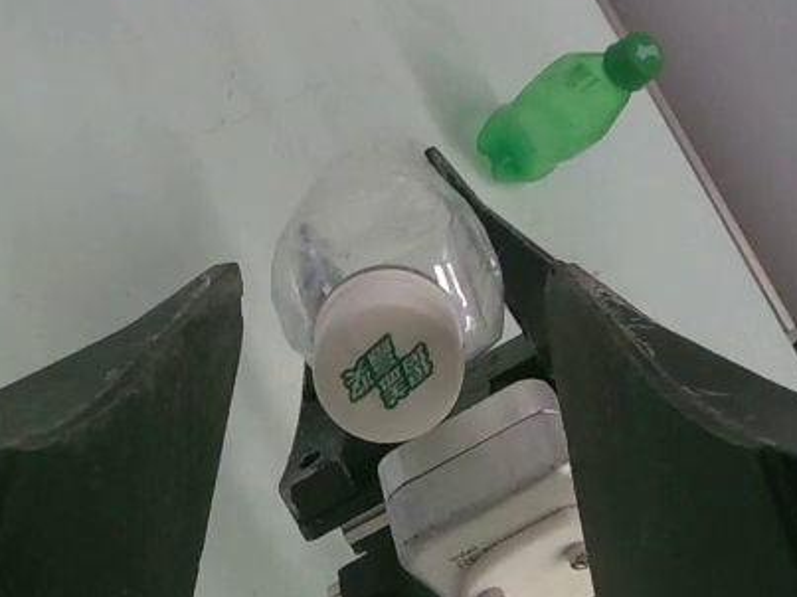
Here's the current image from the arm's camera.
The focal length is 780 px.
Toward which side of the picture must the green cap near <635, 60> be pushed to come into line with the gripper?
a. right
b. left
b

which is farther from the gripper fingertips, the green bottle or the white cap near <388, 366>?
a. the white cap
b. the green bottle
b

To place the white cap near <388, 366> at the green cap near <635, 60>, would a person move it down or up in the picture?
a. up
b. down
a

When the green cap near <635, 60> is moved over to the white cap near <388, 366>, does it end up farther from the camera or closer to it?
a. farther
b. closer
b

